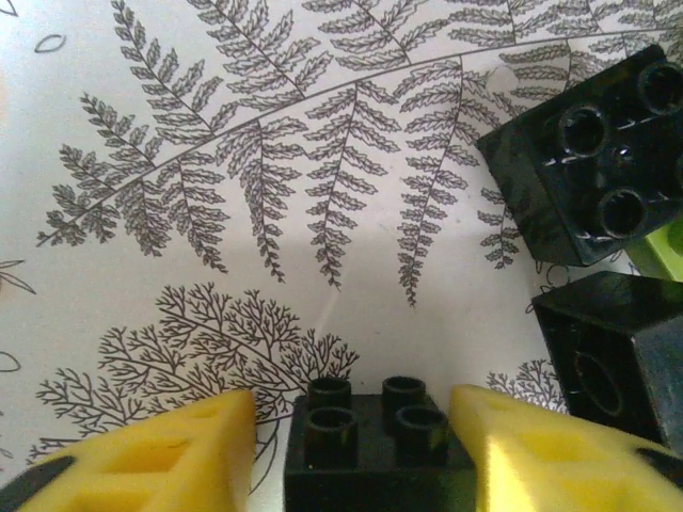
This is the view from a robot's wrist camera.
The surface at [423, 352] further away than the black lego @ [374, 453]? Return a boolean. true
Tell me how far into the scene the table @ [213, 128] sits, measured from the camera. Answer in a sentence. I'd estimate 3.6 inches.
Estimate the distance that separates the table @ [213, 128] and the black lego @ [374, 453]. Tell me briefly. Just about 2.9 inches.
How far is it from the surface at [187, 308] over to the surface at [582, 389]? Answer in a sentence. The distance is about 3.5 inches.
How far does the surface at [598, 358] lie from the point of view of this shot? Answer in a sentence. I'd estimate 3.1 inches.
